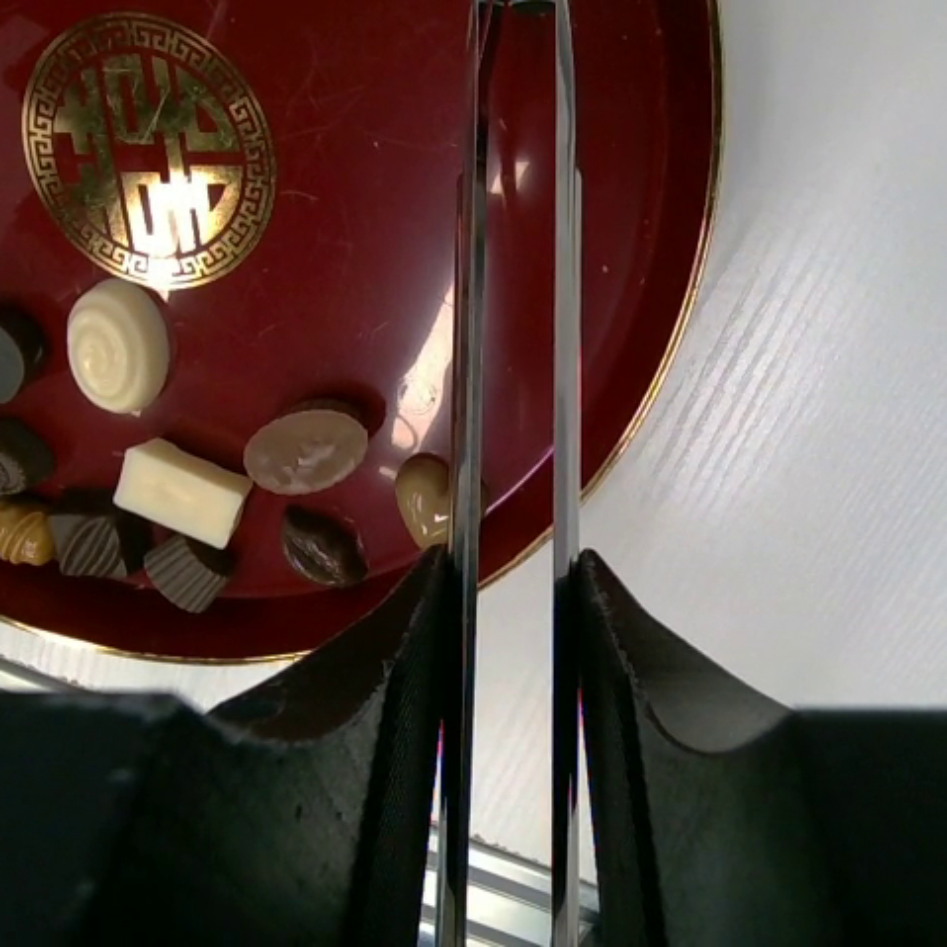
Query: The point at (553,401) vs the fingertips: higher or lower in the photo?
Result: In the photo, the point at (553,401) appears higher than the fingertips.
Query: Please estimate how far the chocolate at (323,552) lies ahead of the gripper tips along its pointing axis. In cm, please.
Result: About 5.5 cm along the axis.
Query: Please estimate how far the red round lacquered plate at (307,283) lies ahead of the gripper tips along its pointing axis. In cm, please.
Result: About 10.1 cm along the axis.
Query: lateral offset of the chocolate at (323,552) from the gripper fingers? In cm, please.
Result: 6.2 cm left or so.
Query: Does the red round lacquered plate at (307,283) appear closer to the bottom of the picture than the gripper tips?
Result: No.
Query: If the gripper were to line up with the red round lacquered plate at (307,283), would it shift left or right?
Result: Left for the red round lacquered plate at (307,283).
